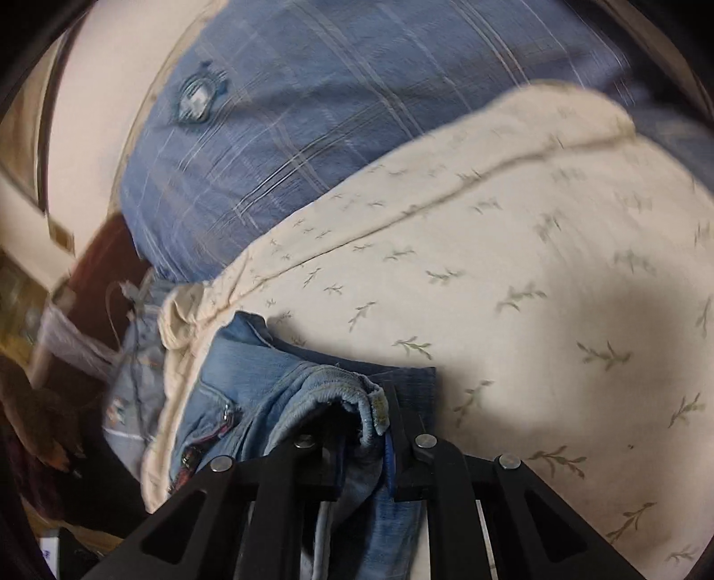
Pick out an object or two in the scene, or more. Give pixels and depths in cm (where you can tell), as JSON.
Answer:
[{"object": "jeans", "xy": [268, 370]}, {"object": "sheet", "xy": [536, 268], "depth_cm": 11.7}, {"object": "blue plaid pillow", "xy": [313, 112], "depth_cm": 28.4}]

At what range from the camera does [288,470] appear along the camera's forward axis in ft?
0.212

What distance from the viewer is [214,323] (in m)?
0.461

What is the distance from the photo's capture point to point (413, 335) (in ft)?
0.519

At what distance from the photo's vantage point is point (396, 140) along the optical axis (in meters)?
0.286

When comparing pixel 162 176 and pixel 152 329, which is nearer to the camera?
pixel 162 176

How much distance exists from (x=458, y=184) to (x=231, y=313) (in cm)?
39.0

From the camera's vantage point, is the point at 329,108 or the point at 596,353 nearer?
the point at 596,353

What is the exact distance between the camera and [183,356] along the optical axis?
484mm

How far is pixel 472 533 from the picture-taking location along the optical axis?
0.138 ft

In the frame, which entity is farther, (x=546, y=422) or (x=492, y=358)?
(x=492, y=358)

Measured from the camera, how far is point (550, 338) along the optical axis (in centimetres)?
9.9

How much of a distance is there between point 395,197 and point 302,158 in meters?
0.185

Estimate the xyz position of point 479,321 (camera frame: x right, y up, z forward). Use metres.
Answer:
(0.059, -0.004, 0.130)

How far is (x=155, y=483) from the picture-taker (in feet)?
1.119

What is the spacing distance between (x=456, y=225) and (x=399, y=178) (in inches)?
4.45

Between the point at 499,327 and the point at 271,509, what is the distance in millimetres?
119

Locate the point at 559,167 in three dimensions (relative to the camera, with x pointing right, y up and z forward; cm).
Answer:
(13.3, 9.9, 12.8)
